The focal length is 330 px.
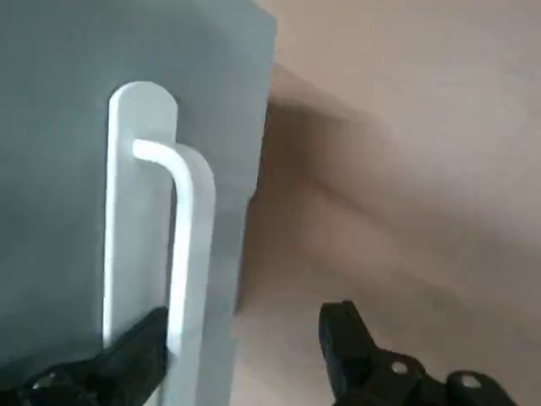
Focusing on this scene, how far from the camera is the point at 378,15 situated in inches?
12.08

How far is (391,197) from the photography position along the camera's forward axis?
1.057 feet

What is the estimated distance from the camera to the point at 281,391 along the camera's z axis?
16.67 inches

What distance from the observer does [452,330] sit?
308 mm

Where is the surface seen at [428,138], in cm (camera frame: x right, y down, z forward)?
(14.2, -6.3, 29.9)

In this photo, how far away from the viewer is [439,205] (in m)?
0.301

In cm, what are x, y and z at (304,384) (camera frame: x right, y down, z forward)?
(3.9, 22.1, 40.3)

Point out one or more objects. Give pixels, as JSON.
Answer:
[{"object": "white handle", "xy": [182, 237]}]

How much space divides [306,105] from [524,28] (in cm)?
19.2

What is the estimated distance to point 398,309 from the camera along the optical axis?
13.07 inches

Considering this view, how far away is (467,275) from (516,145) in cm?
11.9

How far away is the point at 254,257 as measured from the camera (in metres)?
0.418

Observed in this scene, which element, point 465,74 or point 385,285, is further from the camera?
point 385,285

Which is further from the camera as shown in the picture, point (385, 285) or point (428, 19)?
point (385, 285)

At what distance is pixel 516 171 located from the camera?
0.268 m

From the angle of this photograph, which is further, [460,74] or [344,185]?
[344,185]

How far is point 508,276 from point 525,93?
0.152 m

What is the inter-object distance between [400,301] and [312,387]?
0.537ft
